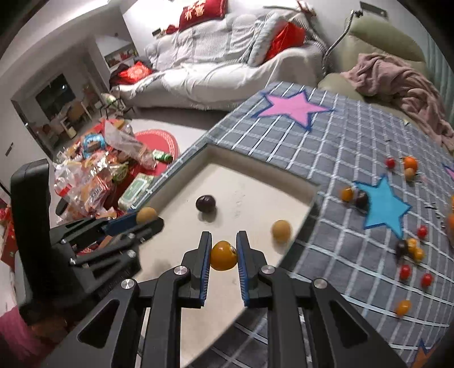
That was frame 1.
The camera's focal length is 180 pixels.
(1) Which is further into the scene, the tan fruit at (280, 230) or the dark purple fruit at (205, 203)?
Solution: the dark purple fruit
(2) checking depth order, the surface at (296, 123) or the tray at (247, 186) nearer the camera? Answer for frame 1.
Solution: the tray at (247, 186)
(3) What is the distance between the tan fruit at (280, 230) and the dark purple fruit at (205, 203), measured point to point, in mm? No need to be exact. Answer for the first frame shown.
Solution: 107 mm
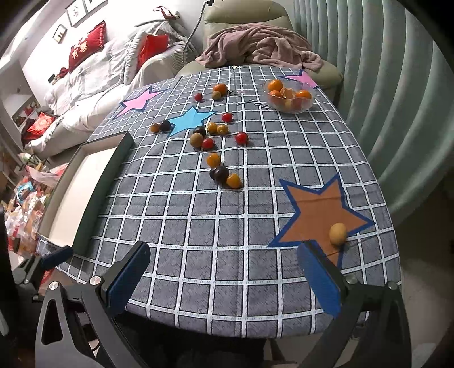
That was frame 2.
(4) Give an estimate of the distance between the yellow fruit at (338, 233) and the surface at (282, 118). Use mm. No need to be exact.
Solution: 265 mm
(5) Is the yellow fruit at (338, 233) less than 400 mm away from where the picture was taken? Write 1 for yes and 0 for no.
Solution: 1
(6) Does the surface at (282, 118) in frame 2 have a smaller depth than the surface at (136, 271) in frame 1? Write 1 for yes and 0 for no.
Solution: 0
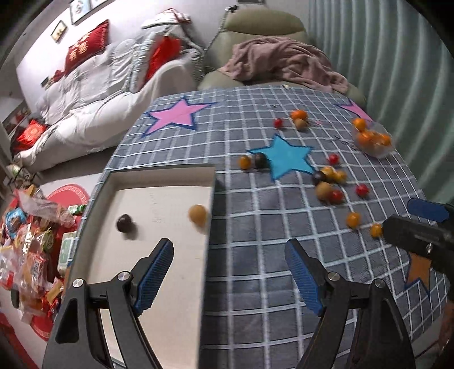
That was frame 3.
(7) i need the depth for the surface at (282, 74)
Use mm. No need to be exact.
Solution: 762 mm
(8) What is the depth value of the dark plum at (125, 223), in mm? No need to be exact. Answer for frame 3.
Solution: 217 mm
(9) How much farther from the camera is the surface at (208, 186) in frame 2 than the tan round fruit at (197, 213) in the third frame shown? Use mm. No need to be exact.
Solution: 42 mm
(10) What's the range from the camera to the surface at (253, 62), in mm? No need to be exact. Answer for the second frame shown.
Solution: 781 mm
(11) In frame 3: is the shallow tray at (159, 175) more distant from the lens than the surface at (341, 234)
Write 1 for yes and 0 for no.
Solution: 1
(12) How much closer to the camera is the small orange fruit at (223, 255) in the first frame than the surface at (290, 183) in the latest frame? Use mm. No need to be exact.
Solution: 162 mm
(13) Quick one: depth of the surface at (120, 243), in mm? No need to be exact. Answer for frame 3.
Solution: 220 mm
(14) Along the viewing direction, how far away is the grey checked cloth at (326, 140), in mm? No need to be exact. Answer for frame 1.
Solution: 293 mm
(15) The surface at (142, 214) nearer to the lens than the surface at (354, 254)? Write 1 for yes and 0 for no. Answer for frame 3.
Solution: 0
